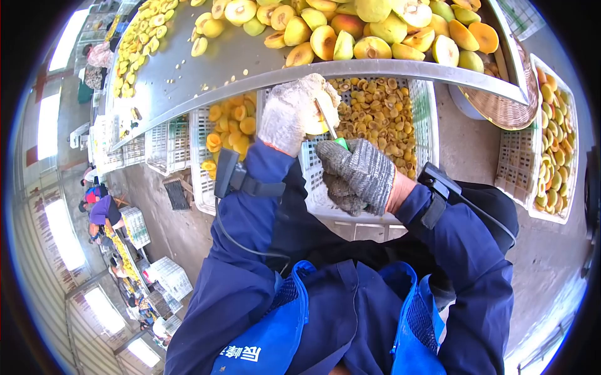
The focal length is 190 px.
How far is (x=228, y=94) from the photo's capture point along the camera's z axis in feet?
1.08

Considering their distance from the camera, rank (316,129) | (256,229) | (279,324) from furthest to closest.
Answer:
(256,229) > (316,129) > (279,324)

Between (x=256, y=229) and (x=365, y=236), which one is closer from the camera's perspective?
(x=256, y=229)

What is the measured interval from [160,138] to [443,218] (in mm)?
1369

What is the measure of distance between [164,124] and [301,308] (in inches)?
49.98

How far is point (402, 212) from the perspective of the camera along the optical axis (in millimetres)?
236

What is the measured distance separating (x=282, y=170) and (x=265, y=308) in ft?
0.72

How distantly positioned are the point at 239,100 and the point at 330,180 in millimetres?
539

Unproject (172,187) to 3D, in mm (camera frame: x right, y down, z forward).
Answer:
(-802, -38, 956)

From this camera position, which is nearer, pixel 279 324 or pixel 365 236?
pixel 279 324

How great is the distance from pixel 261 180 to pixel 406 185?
19.4 cm

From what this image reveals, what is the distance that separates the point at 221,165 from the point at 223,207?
7.3 centimetres

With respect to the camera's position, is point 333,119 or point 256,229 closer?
point 333,119

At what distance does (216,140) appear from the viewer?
66.8 centimetres

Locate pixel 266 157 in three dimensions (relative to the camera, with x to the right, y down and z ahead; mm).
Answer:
(-52, -49, 248)

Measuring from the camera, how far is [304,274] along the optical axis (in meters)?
0.35

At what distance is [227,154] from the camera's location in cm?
25.2

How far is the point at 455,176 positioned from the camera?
1.918 ft

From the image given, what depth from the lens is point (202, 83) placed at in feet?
1.33

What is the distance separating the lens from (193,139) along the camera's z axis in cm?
65.1

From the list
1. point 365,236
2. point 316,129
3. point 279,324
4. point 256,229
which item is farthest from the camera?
point 365,236

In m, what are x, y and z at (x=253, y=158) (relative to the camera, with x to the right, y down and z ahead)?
(-0.072, -0.048, 0.252)

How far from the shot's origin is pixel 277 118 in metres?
0.21
